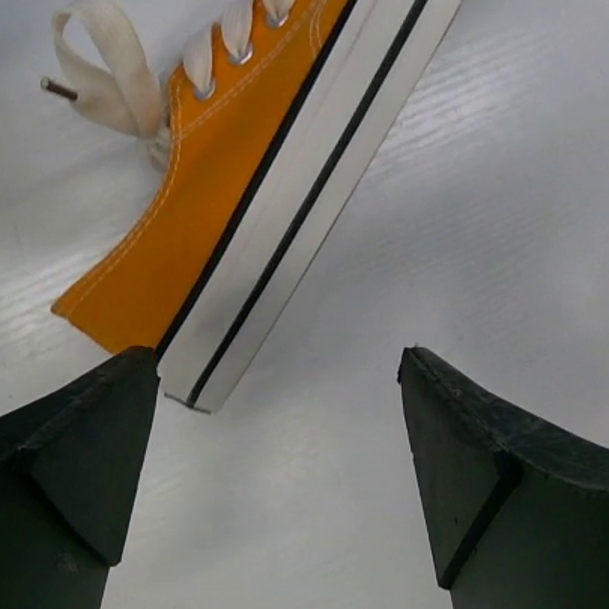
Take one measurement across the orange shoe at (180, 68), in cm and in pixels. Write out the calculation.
Real size ≈ 9.1 cm
Endpoints: (71, 4), (360, 175)
Apparent size = √((360 − 71)² + (175 − 4)²) = 336 px
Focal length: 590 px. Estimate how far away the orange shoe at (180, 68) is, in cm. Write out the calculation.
Depth = focal length × real size / apparent size = 590 × 9.1 / 336 = 16.0 cm
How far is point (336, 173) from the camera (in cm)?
17.0
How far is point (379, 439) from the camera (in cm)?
25.9
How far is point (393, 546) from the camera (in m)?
0.27
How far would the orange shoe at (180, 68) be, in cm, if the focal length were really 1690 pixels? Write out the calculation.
Depth = focal length × real size / apparent size = 1690 × 9.1 / 336 = 45.8 cm
